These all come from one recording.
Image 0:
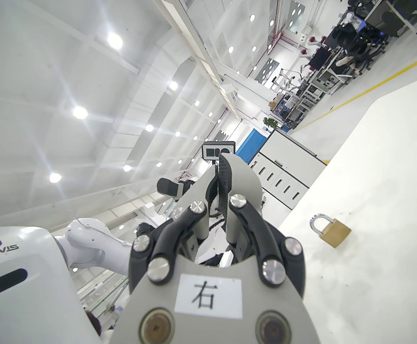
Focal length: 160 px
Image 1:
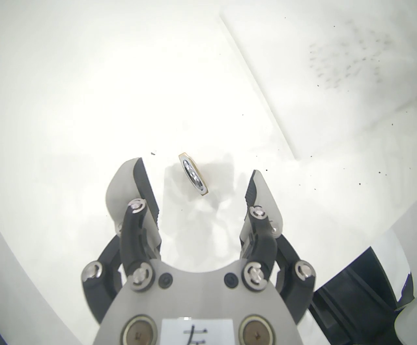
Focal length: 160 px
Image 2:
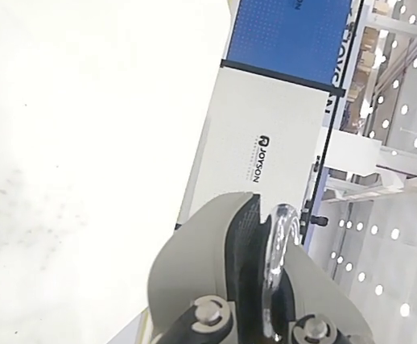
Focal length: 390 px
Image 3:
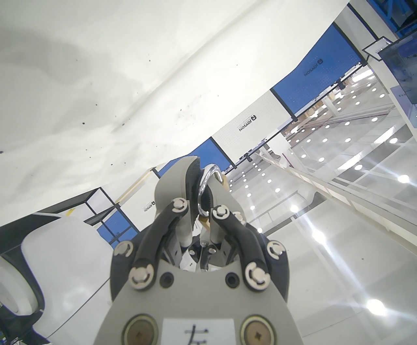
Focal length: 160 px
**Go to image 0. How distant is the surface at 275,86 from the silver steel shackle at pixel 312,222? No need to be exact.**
~7.5 meters

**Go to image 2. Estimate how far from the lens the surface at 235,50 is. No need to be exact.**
~3.6 meters

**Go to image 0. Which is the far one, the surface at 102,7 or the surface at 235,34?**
the surface at 235,34

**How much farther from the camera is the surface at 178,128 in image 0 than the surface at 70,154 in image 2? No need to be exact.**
4.8 meters

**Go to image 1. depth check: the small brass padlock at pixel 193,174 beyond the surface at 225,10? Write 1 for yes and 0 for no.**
0

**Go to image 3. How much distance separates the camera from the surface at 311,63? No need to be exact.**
~2.7 meters

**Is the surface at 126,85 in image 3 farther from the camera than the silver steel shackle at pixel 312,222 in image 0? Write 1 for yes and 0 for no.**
0

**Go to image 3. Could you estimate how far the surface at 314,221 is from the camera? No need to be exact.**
~6.1 meters

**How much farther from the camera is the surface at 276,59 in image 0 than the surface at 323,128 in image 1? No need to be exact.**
6.4 meters

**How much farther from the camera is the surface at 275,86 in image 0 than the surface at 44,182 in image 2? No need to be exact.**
6.2 meters

